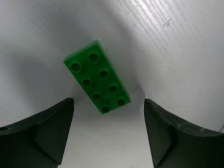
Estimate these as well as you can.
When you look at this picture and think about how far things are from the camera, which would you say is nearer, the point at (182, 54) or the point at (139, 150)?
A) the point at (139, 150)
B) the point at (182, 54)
B) the point at (182, 54)
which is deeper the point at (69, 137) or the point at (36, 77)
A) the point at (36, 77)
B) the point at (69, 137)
B) the point at (69, 137)
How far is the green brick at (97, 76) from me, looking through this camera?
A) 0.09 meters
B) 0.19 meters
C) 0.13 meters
C) 0.13 meters
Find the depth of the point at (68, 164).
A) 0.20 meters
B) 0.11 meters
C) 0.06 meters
A) 0.20 meters
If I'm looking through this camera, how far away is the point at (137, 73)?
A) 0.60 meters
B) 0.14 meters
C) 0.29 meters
B) 0.14 meters
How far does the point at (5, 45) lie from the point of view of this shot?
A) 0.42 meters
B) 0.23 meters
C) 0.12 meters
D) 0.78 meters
C) 0.12 meters
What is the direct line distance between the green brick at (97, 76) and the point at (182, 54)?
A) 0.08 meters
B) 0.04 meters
A) 0.08 meters
